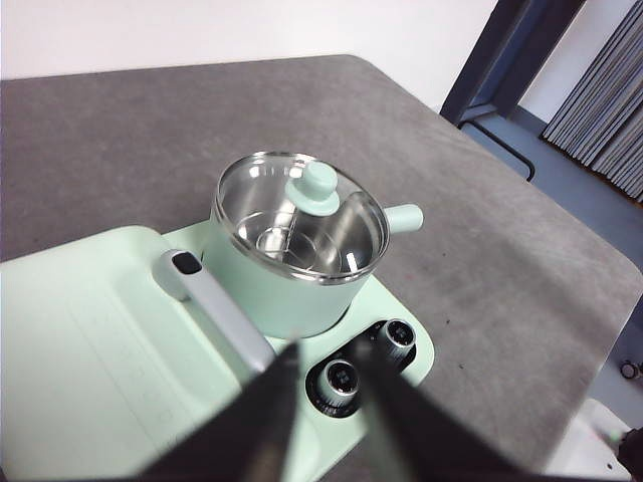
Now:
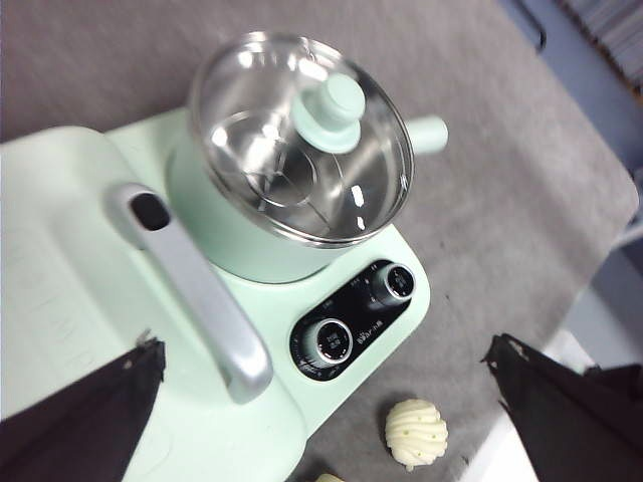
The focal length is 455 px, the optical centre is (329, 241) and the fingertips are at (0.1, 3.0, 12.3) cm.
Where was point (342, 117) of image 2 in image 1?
[322, 187]
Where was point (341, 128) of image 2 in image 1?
[323, 197]
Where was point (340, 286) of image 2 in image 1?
[347, 341]
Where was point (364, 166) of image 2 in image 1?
[348, 230]
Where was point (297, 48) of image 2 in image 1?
[289, 162]
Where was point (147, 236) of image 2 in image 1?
[184, 279]
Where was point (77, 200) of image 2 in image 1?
[135, 270]
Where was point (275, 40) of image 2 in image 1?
[271, 155]
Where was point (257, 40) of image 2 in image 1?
[260, 158]
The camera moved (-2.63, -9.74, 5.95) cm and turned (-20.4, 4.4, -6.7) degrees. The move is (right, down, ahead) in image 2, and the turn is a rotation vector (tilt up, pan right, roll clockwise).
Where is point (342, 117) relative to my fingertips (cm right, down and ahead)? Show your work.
Same point in image 1: (322, 187)
Lens distortion: small
Without the rotation = (322, 187) rotated by (20.4, -4.4, 6.7) degrees = (301, 4)
Parallax in y = 4 − 117 = -113 px
Pixels from centre = 4 − 241 = -237 px
Depth = (focal length × move down − pixels from centre × move ahead) / parallax = (455 × (-9.74) − (-237) × 5.95) / (-113) = (-4431.7 − (-1410.15)) / (-113) = -3021.55 / (-113) = 26.7 cm
Right of the camera = (x − centre x) × depth / focal length = (342 − 329) × 26.7 / 455 = 0.8 cm
Down from the camera = (y − centre y) × depth / focal length = (117 − 241) × 26.7 / 455 = -7.3 cm
Offset = (right, down, depth) − fingertips = (0.8, -7.3, 26.7) − (0.1, 3.0, 12.3) = (0.7, -10.3, 14.4) cm
Between the fingers? no
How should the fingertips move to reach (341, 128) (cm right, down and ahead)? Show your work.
Same point in image 1: (323, 197)
Lens distortion: small
Without the rotation = (323, 197) rotated by (20.4, -4.4, 6.7) degrees = (301, 17)
Parallax in y = 17 − 128 = -111 px
Pixels from centre = 17 − 241 = -224 px
Depth = (focal length × move down − pixels from centre × move ahead) / parallax = (455 × (-9.74) − (-224) × 5.95) / (-111) = (-4431.7 − (-1332.8)) / (-111) = -3098.9 / (-111) = 27.9 cm
Right of the camera = (x − centre x) × depth / focal length = (341 − 329) × 27.9 / 455 = 0.7 cm
Down from the camera = (y − centre y) × depth / focal length = (128 − 241) × 27.9 / 455 = -6.9 cm
Offset = (right, down, depth) − fingertips = (0.7, -6.9, 27.9) − (0.1, 3.0, 12.3) = (0.6, -9.9, 15.6) cm
Between the fingers? no
